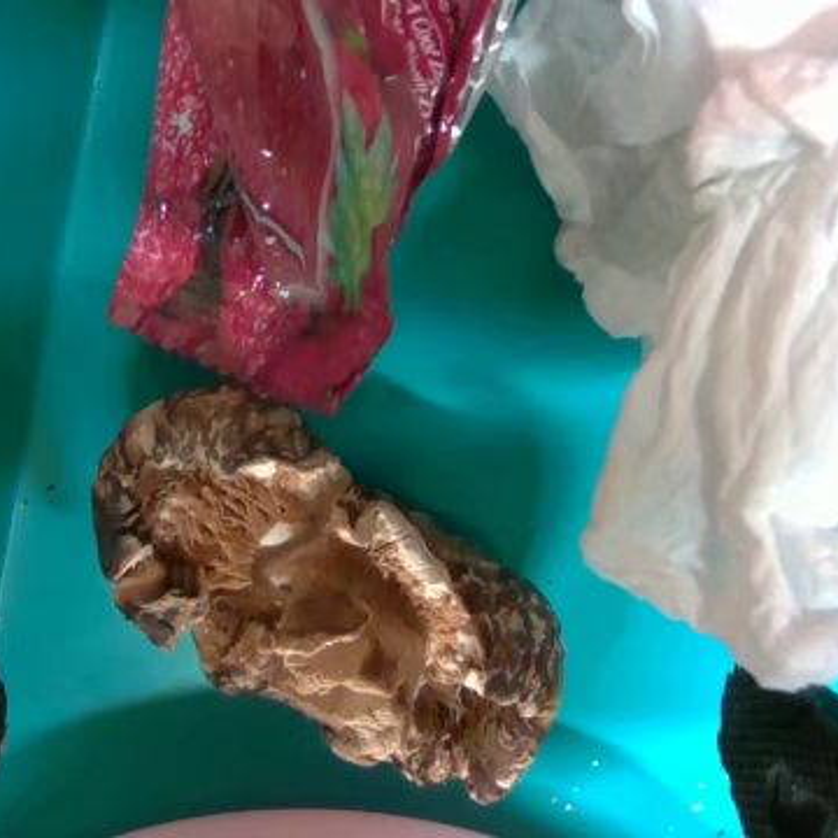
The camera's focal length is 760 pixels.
Is the red wrapper located at 261,236 left or right of the robot hand?
Aligning the TCP with the red wrapper located at 261,236 requires a shift to the left.
Estimate how much forward motion is left before the fingertips draw level with the red wrapper located at 261,236.
Looking down the gripper's axis, the fingertips are behind the red wrapper located at 261,236 by 0.015 m.
How far must you still advance to be level with the teal tray located at 8,382?
In the gripper's forward direction, the gap from the tips to the teal tray located at 8,382 measures 0.024 m.
Operator question: how far should I jog the arm left/right and up/down to center on the teal tray located at 8,382?
Relative to where the gripper currently aims, the teal tray located at 8,382 lies 0.048 m to the left and 0.031 m up.
which way in the cam pic up or down so the jaws face the red wrapper located at 261,236
In image space, the end effector points at the red wrapper located at 261,236 after moving up.
